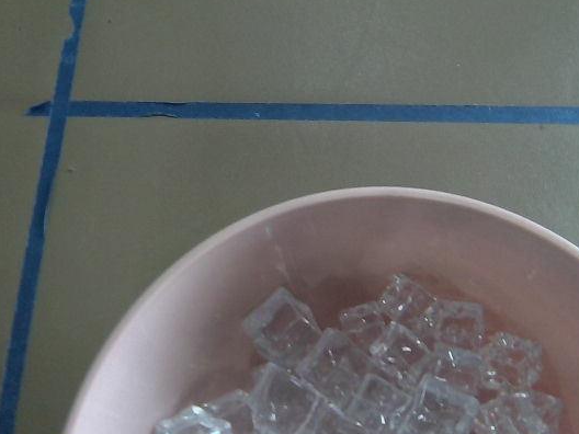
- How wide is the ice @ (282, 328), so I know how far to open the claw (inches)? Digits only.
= 1.1
